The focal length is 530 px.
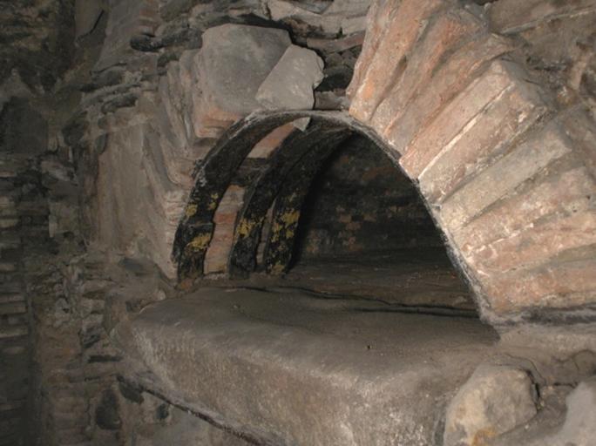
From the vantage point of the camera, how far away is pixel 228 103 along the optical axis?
1963 millimetres

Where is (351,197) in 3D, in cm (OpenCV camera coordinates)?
(37, -18, 364)

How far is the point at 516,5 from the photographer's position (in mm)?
1166

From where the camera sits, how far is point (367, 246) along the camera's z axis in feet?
12.3

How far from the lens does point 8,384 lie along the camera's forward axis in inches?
133

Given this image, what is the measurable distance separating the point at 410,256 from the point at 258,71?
1.96 meters

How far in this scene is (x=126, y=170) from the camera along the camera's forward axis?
2.64 m

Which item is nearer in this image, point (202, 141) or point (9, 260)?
point (202, 141)

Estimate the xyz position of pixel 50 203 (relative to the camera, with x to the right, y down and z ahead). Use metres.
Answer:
(-1.55, -0.12, 3.34)

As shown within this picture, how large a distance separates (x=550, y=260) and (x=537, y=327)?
20 cm

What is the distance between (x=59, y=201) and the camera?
131 inches

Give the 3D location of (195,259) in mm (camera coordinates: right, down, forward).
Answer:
(-484, 171, 2512)

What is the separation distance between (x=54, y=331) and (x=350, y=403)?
2341 millimetres

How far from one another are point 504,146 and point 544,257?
26 cm

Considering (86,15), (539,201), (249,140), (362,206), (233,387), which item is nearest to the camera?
(539,201)

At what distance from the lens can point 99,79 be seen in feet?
8.86

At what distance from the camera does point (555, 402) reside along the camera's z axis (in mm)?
1157

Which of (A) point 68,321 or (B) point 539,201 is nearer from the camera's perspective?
(B) point 539,201

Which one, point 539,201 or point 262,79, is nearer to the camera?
point 539,201

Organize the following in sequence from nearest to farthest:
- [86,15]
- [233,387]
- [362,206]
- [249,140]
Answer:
[233,387] < [249,140] < [86,15] < [362,206]

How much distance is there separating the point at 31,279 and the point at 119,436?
1.14 metres

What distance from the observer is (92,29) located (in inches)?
121

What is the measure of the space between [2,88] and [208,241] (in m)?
1.91
